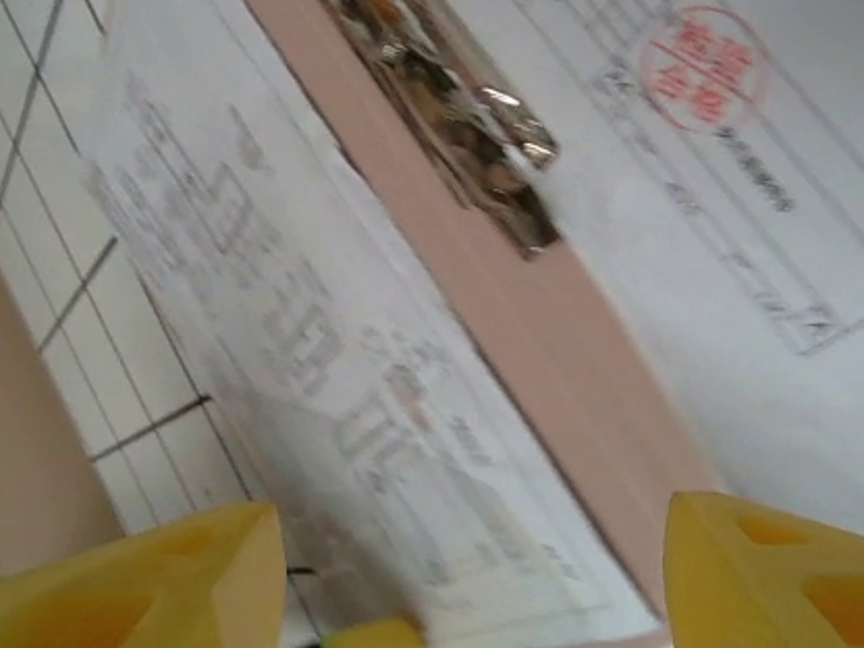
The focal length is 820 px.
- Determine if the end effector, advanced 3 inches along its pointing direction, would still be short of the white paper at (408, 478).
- Yes.
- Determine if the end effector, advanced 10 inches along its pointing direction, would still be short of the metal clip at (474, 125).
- No.
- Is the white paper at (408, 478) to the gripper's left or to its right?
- Left, judging by the image.
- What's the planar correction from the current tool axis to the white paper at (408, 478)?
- Go 0.7 inches to the left and 5.5 inches down.
